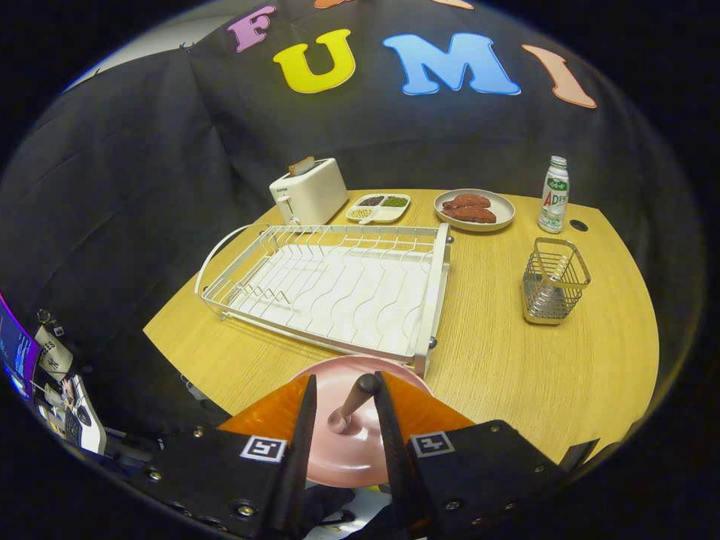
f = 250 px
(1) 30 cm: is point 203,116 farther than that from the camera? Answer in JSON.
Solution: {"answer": true}
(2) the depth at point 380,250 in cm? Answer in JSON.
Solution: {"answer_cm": 47.6}
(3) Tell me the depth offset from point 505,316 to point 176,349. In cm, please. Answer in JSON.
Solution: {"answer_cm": 7.4}
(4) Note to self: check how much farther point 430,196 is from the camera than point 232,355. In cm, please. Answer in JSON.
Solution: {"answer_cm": 33.0}
